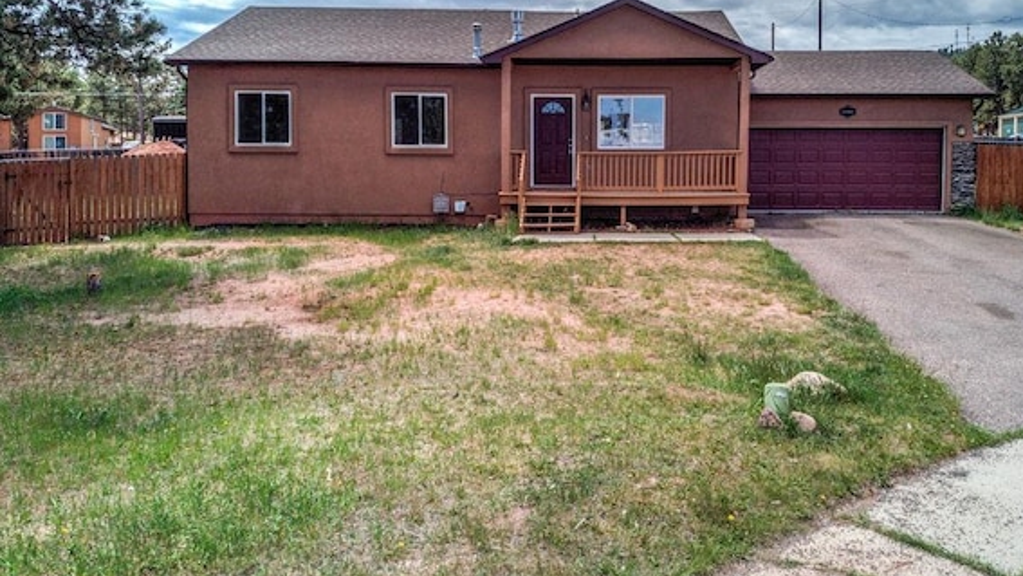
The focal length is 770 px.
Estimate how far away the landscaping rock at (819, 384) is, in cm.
516.4
